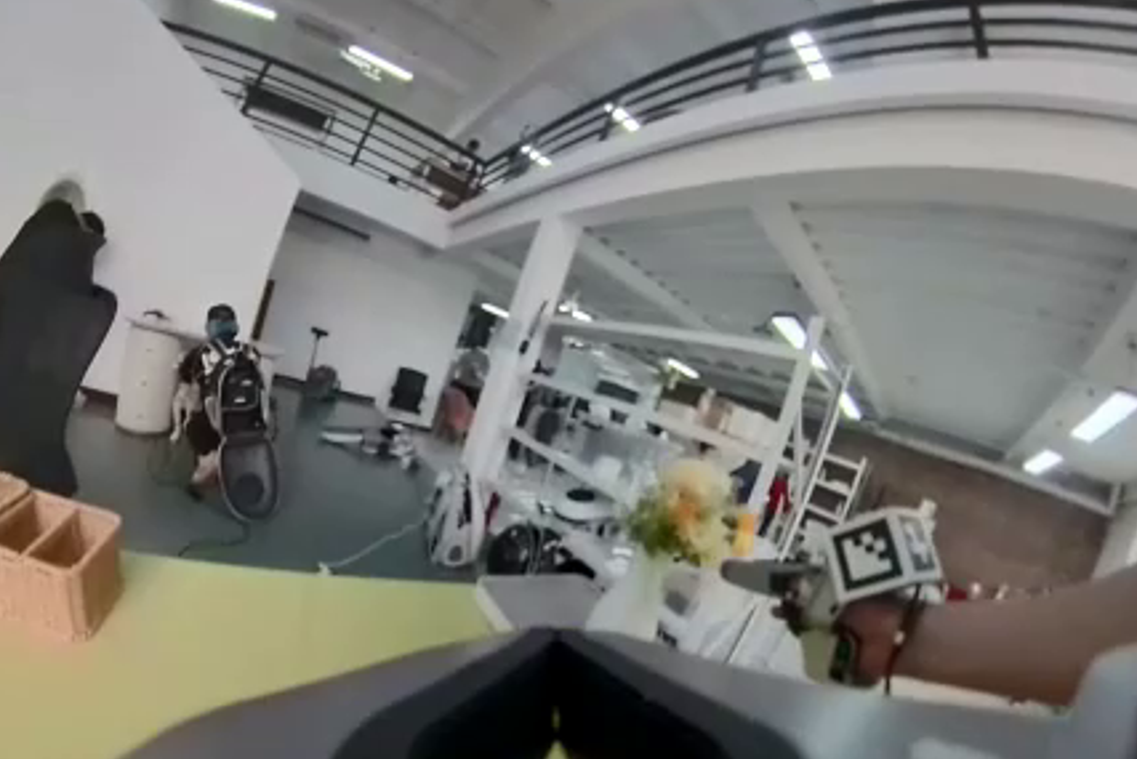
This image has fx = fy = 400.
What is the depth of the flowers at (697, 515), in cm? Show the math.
Actual span ~ 14.1 cm
Edge pixels: (667, 561), (726, 472)
Apparent span = sqrt((726 - 667)**2 + (561 - 472)**2) = 107 px
Distance = focal length * actual span / apparent span = 400 * 14.1 / 107 = 52.7 cm
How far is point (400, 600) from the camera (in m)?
0.592
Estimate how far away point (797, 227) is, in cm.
206.8
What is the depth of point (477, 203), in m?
3.674
